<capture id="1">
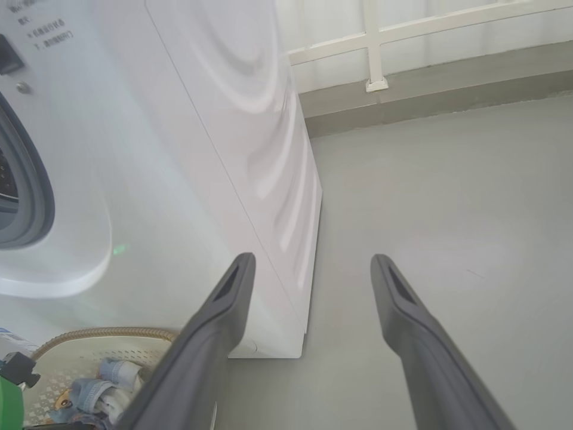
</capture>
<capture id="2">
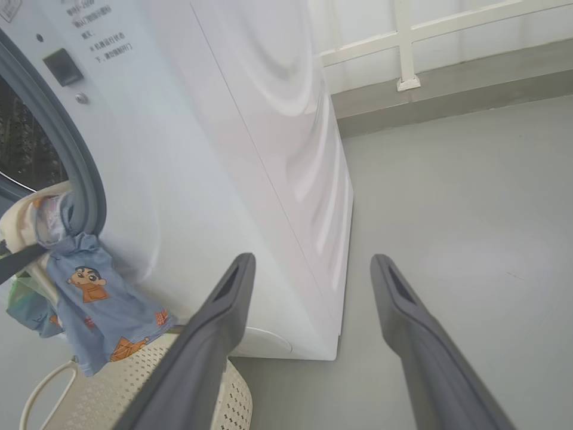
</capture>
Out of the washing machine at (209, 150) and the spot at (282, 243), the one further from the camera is the spot at (282, 243).
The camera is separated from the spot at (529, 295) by 42.5cm.
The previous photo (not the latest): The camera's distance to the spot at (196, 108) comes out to 25.9cm.
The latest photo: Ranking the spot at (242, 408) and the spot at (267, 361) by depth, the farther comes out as the spot at (267, 361).
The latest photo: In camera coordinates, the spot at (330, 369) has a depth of 45.2cm.
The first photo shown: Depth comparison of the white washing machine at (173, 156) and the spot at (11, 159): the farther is the spot at (11, 159).
